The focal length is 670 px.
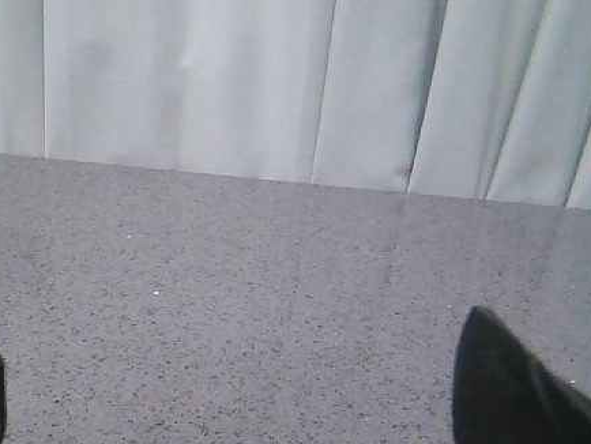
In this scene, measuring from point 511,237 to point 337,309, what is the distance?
267 millimetres

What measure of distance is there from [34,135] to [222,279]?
14.11 inches

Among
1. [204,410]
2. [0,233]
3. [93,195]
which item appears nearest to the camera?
[204,410]

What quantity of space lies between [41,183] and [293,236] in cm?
28.8

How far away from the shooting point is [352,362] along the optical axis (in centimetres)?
49.1

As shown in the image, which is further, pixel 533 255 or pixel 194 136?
pixel 194 136

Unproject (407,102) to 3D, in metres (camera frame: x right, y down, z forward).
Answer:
(0.127, -0.135, 0.773)

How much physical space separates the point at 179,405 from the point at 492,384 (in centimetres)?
35.8

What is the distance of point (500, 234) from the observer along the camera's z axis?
73.1cm

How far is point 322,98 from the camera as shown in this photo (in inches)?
30.28

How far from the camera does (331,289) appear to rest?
1.916 ft

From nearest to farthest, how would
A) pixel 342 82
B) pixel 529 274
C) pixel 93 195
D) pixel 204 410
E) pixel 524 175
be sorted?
pixel 204 410 → pixel 529 274 → pixel 93 195 → pixel 342 82 → pixel 524 175

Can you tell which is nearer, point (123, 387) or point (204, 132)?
point (123, 387)

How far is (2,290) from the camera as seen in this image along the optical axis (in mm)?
520

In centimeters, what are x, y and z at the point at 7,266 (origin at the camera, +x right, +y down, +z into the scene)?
(-24.5, 3.8, 55.5)

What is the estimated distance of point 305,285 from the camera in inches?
23.07

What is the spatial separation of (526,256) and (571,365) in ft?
0.603

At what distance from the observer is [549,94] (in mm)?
780

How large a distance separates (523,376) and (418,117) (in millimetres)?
716

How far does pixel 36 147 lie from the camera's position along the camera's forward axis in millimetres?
789

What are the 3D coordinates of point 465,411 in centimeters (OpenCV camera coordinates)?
(2.5, 2.8, 10.2)

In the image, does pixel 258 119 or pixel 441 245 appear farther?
pixel 258 119

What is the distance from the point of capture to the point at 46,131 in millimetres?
781
